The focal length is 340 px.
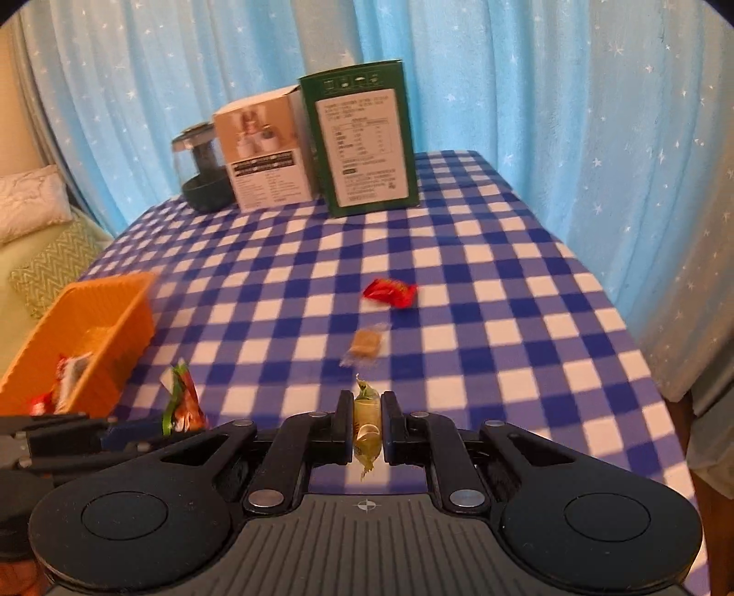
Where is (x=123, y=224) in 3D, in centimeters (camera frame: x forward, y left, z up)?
(116.2, 104.2, 39.6)

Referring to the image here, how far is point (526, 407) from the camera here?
0.22 m

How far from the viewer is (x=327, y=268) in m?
0.37

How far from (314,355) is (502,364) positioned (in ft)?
0.51

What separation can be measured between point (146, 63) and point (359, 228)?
0.90 metres

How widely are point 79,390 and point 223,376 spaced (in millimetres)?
139

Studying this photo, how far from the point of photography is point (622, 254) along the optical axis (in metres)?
0.64

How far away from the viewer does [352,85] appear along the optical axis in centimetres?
33.6

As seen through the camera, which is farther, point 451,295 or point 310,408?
point 451,295

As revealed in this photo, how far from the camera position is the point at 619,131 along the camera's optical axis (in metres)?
0.48

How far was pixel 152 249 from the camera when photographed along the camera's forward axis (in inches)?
20.14

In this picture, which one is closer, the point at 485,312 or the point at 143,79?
the point at 485,312

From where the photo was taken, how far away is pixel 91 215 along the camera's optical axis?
1.11m

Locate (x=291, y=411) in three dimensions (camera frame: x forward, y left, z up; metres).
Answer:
(0.254, 0.057, -0.072)

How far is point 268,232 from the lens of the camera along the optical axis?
0.46 meters

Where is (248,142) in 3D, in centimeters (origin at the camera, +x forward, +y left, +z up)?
(45.9, 18.2, 27.0)

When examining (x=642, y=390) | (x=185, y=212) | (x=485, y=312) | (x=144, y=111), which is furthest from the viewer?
(x=144, y=111)

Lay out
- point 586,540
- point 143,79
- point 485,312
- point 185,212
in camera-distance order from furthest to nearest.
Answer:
point 143,79
point 185,212
point 485,312
point 586,540

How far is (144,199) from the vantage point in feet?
3.40

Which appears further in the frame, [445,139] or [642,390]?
[445,139]

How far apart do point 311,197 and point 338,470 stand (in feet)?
1.41

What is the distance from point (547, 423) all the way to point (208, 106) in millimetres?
956

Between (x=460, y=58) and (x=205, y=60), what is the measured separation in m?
0.61
